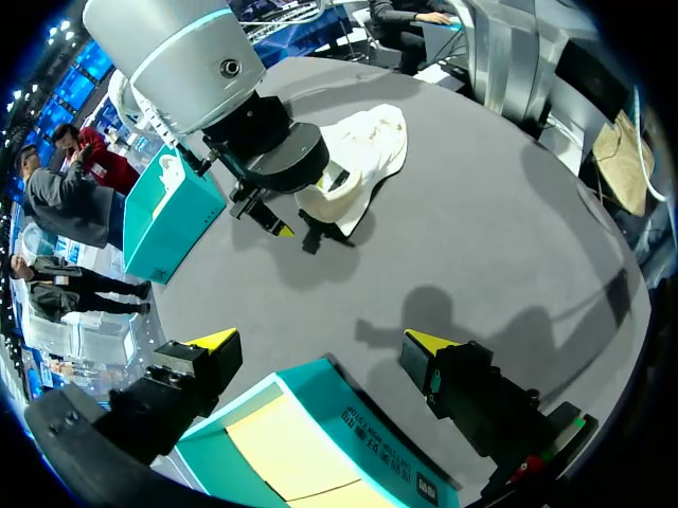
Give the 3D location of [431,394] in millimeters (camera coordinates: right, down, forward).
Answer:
(39, 55, 68)

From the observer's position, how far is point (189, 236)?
0.466 meters

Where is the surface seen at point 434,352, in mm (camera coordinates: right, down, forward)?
(41, 39, 76)

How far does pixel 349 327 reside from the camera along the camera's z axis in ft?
1.055

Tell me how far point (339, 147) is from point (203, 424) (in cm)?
44.1

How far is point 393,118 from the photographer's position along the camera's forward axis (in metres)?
0.335

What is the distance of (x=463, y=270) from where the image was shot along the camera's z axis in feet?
0.953

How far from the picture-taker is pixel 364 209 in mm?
366

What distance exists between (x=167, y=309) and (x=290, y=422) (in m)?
0.429

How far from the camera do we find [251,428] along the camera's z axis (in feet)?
1.003

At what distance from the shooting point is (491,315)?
10.07 inches

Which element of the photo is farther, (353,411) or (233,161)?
(353,411)

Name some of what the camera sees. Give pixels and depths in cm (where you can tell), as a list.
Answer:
- shoe (366, 159): 31.3 cm
- shoebox (317, 440)

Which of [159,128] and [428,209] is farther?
[428,209]

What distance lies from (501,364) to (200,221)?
65.3 cm

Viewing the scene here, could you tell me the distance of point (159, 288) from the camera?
19.86 inches

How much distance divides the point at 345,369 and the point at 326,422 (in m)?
0.129

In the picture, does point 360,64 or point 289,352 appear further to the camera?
point 360,64
